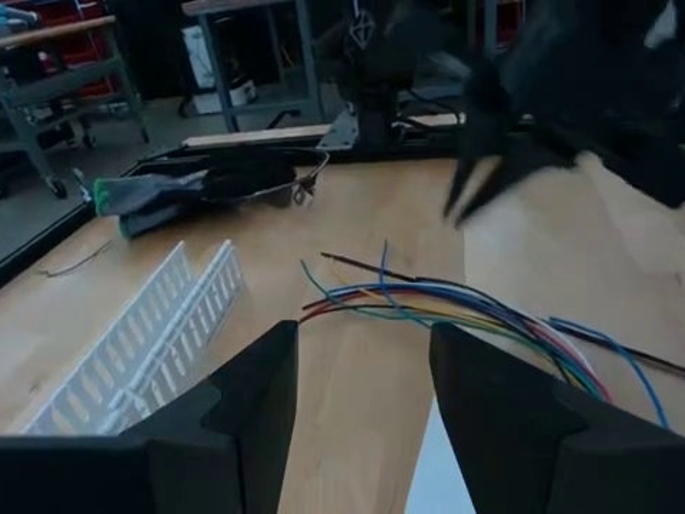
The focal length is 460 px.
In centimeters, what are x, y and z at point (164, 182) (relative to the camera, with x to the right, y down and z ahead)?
(-20.6, -8.7, 52.9)

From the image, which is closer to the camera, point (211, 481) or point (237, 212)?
point (211, 481)

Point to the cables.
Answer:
(465,307)

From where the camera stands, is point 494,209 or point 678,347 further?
point 494,209

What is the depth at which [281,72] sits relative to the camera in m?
3.567

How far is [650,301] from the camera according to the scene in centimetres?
32.7

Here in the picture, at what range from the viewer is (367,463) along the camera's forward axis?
0.250 meters

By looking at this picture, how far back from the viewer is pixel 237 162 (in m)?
0.554

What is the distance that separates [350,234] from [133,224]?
25.0 cm

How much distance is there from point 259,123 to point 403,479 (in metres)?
3.381

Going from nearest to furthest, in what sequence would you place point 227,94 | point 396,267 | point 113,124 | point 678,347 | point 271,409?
point 271,409 → point 678,347 → point 396,267 → point 227,94 → point 113,124

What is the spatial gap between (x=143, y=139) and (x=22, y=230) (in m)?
1.373

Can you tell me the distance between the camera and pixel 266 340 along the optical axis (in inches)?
3.64

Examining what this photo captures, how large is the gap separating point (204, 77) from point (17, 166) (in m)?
1.614

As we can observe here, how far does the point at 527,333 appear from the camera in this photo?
0.313 meters

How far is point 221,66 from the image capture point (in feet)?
8.677

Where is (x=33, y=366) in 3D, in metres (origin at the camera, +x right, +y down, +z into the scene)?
(-0.246, 0.087, 0.356)

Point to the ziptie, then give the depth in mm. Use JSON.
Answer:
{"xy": [645, 357], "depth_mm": 285}

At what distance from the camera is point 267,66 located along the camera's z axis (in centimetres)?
361.2
